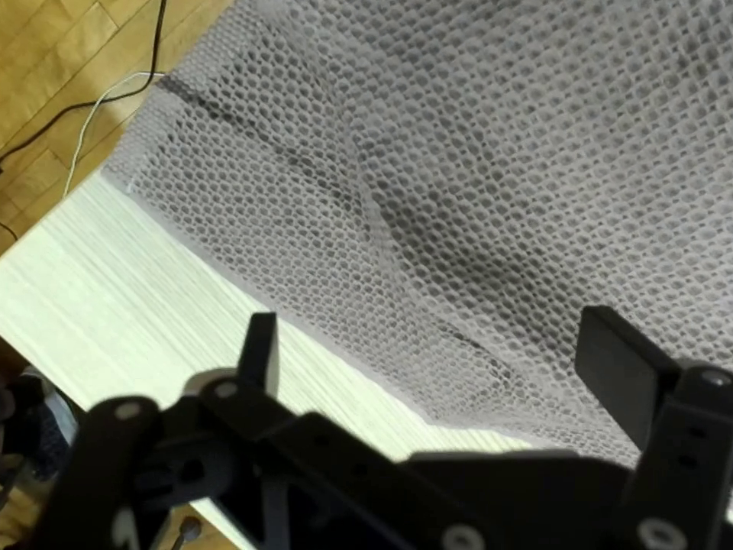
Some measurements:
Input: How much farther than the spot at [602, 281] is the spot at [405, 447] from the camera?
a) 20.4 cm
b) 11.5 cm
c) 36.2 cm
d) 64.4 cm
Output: b
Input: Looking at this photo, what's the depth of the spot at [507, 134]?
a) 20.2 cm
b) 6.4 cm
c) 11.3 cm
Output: a
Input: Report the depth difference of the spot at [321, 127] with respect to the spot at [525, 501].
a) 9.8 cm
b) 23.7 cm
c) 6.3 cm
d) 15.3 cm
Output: d
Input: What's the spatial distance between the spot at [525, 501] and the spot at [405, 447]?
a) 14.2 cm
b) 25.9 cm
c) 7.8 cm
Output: b
